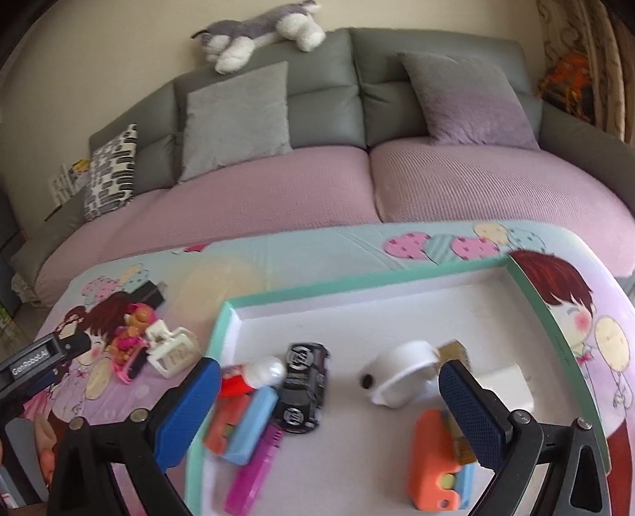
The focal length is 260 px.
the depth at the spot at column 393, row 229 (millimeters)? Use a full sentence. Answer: In this image, the depth of the spot at column 393, row 229 is roughly 344 millimeters.
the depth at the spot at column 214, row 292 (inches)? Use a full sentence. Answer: Measured from the camera, the spot at column 214, row 292 is 12 inches away.
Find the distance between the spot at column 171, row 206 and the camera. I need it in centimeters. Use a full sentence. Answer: From where the picture was taken, the spot at column 171, row 206 is about 64 centimeters away.
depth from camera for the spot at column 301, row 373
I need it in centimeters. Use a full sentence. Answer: The camera is separated from the spot at column 301, row 373 by 17 centimeters.
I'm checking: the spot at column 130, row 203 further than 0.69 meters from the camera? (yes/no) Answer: Yes.
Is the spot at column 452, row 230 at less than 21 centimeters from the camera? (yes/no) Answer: No.
